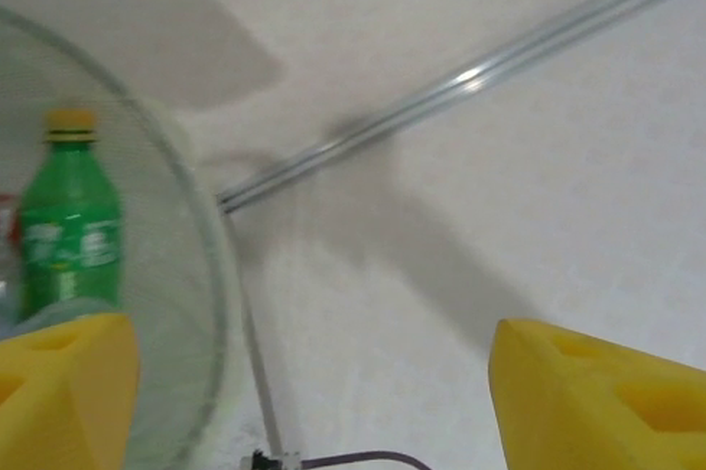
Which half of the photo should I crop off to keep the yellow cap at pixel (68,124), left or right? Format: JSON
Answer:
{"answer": "right"}
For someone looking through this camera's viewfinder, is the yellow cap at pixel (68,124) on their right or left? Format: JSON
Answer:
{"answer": "left"}
